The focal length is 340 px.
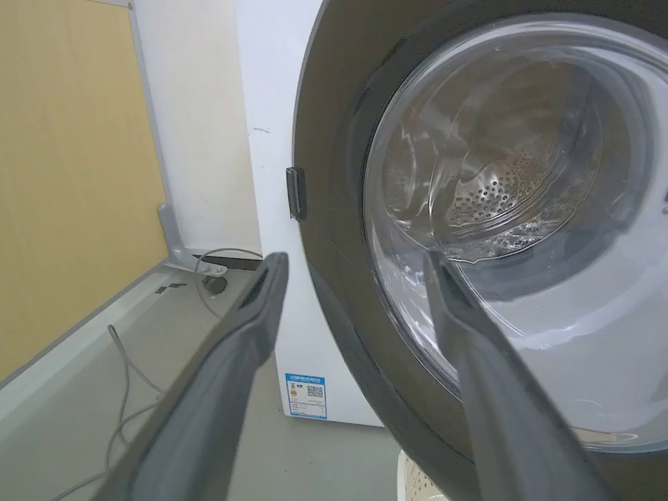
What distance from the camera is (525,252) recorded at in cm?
44.5

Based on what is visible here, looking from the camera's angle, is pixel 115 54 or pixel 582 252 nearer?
pixel 582 252

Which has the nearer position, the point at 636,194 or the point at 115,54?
the point at 636,194

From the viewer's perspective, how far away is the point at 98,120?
828mm

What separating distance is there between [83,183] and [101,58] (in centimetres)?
30.0

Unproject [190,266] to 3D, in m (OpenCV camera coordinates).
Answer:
(-0.453, 0.050, 1.118)

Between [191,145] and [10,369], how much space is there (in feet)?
2.191

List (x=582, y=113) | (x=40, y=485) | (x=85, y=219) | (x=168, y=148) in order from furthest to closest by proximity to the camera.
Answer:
(x=168, y=148)
(x=85, y=219)
(x=40, y=485)
(x=582, y=113)

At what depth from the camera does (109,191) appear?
88.4 cm

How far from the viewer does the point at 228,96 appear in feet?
3.050

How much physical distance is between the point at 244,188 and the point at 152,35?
0.457 metres

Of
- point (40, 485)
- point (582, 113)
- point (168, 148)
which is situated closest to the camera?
point (582, 113)

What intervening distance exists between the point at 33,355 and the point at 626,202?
3.560ft

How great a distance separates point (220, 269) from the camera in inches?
42.89

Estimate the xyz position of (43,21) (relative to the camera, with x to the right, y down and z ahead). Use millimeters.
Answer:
(-580, -456, 674)

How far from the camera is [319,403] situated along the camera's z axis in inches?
24.06

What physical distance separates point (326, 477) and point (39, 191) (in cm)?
78.8

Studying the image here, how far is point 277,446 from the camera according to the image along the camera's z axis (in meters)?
0.626

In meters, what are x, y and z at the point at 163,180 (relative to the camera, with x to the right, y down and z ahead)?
(-0.511, -0.210, 1.059)

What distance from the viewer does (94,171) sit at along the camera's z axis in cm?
83.9

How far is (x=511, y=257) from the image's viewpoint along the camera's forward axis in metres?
0.455

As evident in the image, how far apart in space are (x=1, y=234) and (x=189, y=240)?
1.727ft
